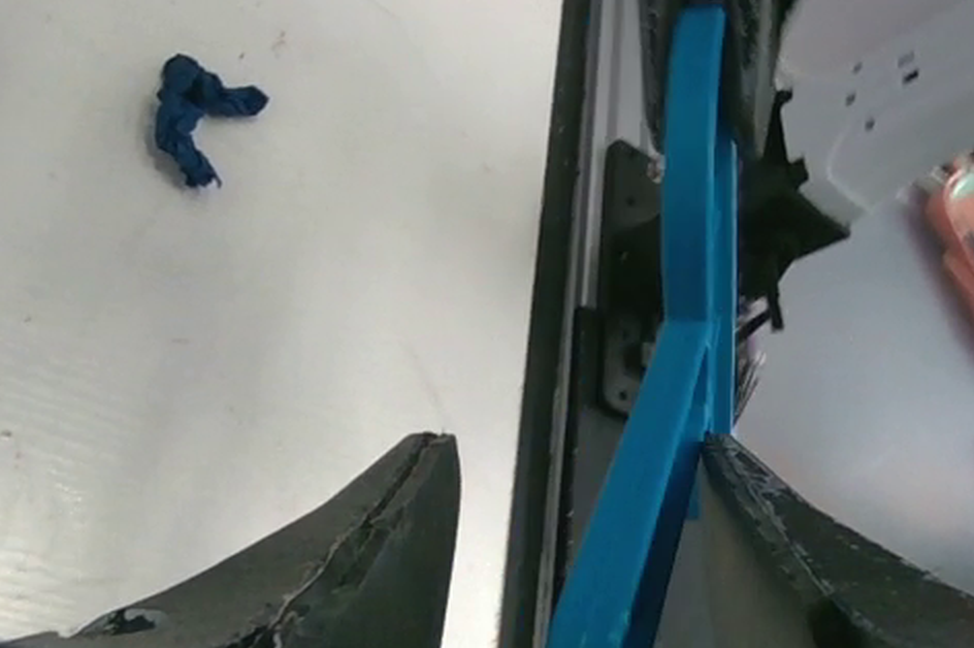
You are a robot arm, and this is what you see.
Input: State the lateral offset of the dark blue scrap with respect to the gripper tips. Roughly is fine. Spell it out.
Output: eighteen centimetres left
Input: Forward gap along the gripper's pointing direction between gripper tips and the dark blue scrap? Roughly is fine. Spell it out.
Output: twenty-five centimetres
